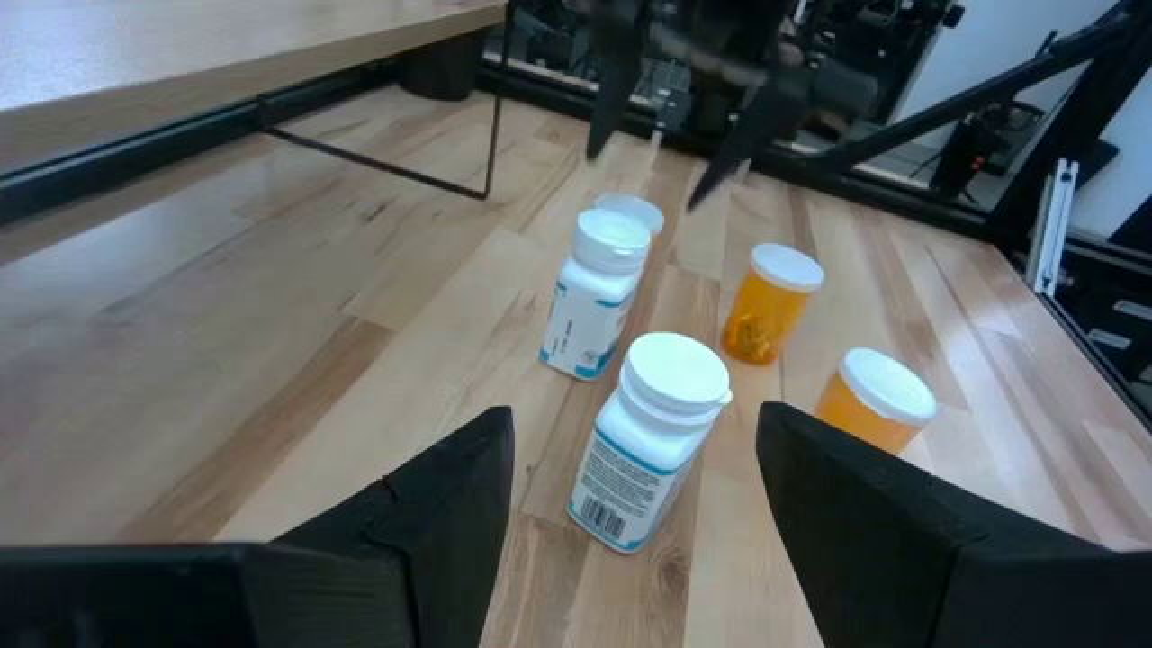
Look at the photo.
* **the white bottle located at (657,414) width across:** 39 mm.
* **longest extent of the white bottle located at (657,414):** 91 mm.
* **the white cap located at (886,386) camera range:** 261 mm.
